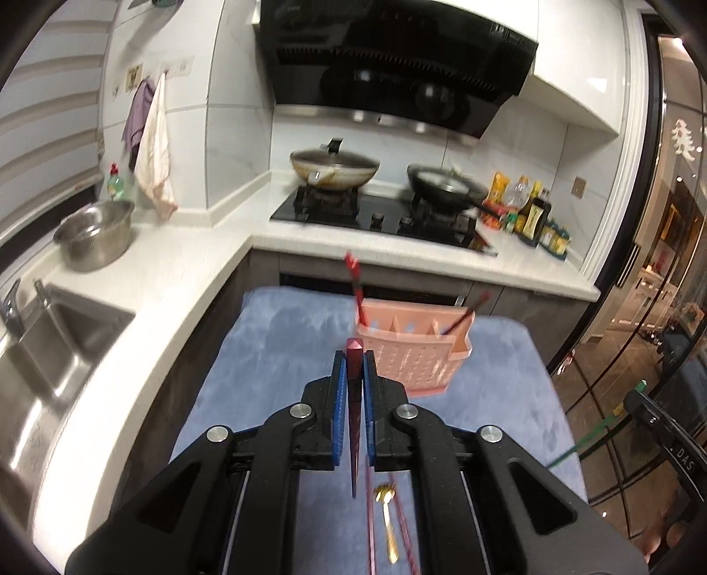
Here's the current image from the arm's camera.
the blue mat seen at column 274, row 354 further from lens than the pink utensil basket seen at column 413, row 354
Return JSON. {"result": true}
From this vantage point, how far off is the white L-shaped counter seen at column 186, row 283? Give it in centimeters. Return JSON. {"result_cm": 48.5}
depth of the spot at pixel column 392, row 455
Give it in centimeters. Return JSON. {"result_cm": 6.1}
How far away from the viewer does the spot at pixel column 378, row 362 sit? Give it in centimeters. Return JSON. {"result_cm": 37.8}
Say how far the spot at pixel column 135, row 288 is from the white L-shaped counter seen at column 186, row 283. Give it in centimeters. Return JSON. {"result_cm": 12.6}
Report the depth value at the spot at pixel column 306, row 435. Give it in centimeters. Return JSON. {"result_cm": 6.9}
